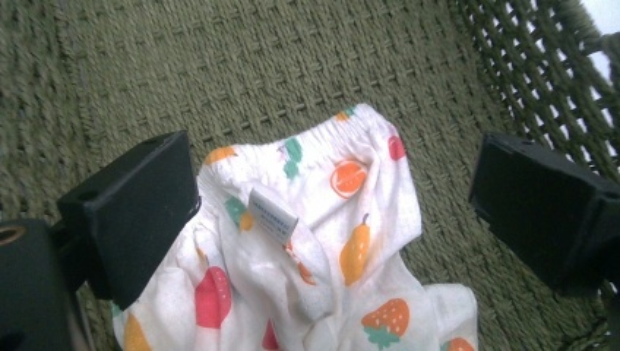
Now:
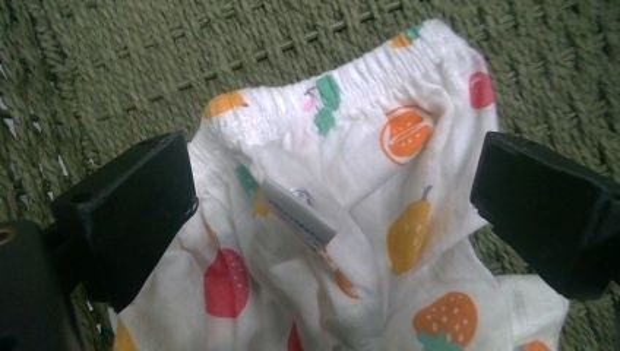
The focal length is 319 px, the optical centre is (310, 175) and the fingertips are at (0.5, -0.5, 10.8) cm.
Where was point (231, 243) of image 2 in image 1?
[218, 262]
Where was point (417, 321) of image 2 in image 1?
[365, 319]
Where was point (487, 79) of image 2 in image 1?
[399, 141]
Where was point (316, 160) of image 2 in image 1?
[285, 195]
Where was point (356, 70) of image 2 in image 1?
[312, 135]
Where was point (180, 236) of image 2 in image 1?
[177, 256]
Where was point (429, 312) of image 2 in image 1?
[374, 313]
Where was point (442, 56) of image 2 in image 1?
[368, 126]
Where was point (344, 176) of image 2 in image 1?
[305, 206]
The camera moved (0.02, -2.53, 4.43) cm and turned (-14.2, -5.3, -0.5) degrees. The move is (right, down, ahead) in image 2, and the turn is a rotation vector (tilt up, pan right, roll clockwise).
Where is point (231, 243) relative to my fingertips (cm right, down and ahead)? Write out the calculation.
Same point in image 1: (218, 262)
Lens distortion: small
Corrected for the turn = (218, 262) rotated by (14.2, 5.3, 0.5) degrees = (252, 179)
Shift in y = 179 − 243 = -64 px
Pixels from centre = 179 − 175 = 4 px
Depth = (focal length × move down − pixels from centre × move ahead) ÷ shift = (319 × (-2.53) − 4 × 4.43) ÷ (-64) = (-807.07 − 17.72) ÷ (-64) = -824.79 ÷ (-64) = 12.9 cm
Right of the camera = (x − centre x) × depth ÷ focal length = (231 − 310) × 12.9 ÷ 319 = -3.2 cm
Down from the camera = (y − centre y) × depth ÷ focal length = (243 − 175) × 12.9 ÷ 319 = 2.7 cm
Offset = (right, down, depth) − fingertips = (-3.2, 2.7, 12.9) − (0.5, -0.5, 10.8) = (-3.7, 3.2, 2.1) cm
Is that point where the fingertips would close? no
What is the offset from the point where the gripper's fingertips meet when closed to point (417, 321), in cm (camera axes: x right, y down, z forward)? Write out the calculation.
Same point in image 1: (365, 319)
Lens distortion: small
Corrected for the turn = (365, 319) rotated by (14.2, 5.3, 0.5) degrees = (390, 234)
Shift in y = 234 − 321 = -87 px
Pixels from centre = 234 − 175 = 59 px
Depth = (focal length × move down − pixels from centre × move ahead) ÷ shift = (319 × (-2.53) − 59 × 4.43) ÷ (-87) = (-807.07 − 261.37) ÷ (-87) = -1068.44 ÷ (-87) = 12.3 cm
Right of the camera = (x − centre x) × depth ÷ focal length = (417 − 310) × 12.3 ÷ 319 = 4.1 cm
Down from the camera = (y − centre y) × depth ÷ focal length = (321 − 175) × 12.3 ÷ 319 = 5.6 cm
Offset = (right, down, depth) − fingertips = (4.1, 5.6, 12.3) − (0.5, -0.5, 10.8) = (3.6, 6.1, 1.5) cm
Is that point where the fingertips would close? no
